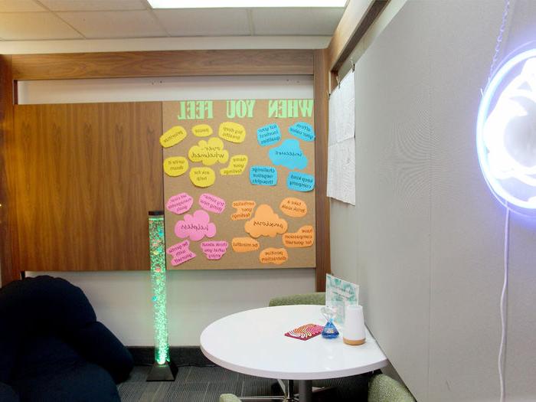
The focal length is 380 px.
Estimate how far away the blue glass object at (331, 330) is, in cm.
170.9
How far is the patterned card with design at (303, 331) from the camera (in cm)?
178.1
